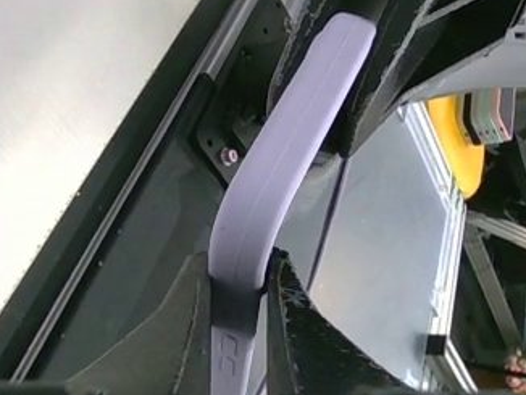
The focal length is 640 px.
How far are the tips of the gripper jaws from the phone case at (231, 358), in inches? Tell me briefly.
The distance separating the phone case at (231, 358) from the fingertips is 0.9 inches.
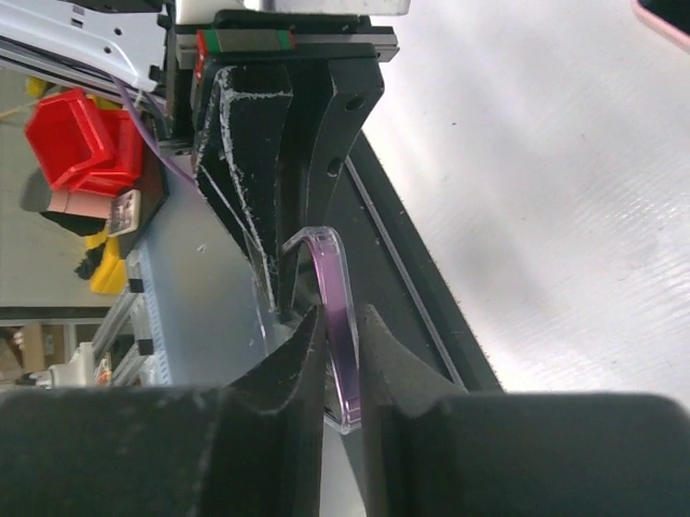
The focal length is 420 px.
How far are the tips of the gripper jaws from the black strip at (431, 312), in inches? Tell me briefly.
The distance separating the black strip at (431, 312) from the fingertips is 7.8 inches.
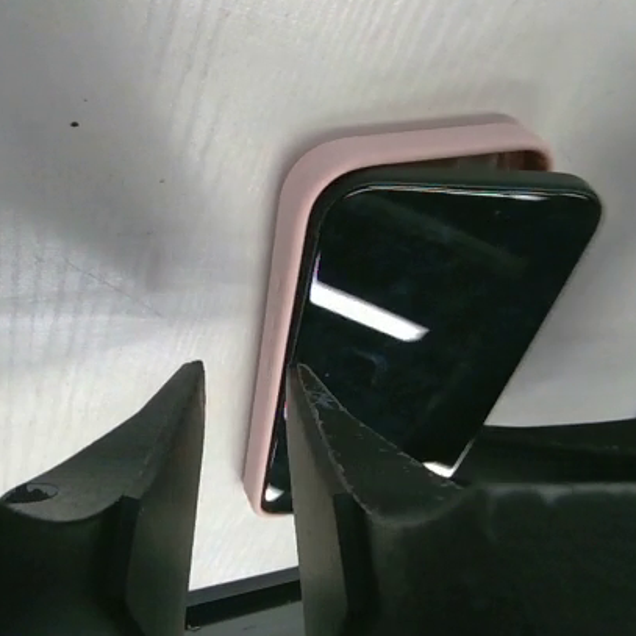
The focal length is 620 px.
How far are the tips of the gripper jaws from the phone at (435, 311), in inches? Tell me briefly.
The distance separating the phone at (435, 311) from the fingertips is 2.2 inches.
